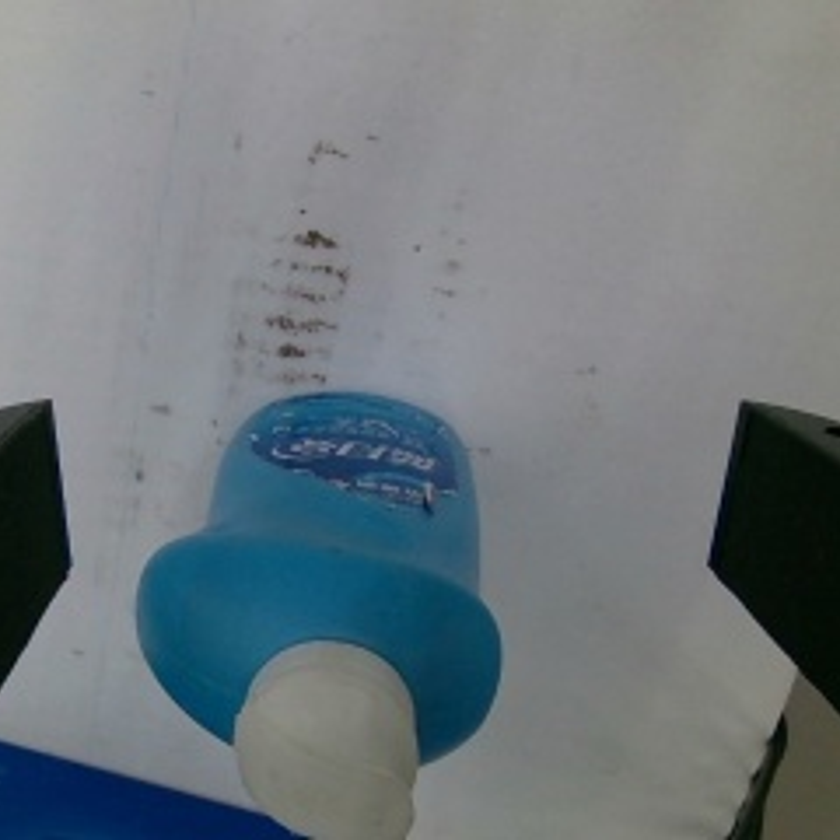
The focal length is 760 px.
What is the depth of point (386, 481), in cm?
21.7
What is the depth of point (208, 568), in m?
0.164
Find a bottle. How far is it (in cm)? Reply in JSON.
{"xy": [320, 628], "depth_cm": 14.9}
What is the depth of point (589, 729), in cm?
34.0
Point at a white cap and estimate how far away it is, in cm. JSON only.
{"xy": [323, 726], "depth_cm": 12.7}
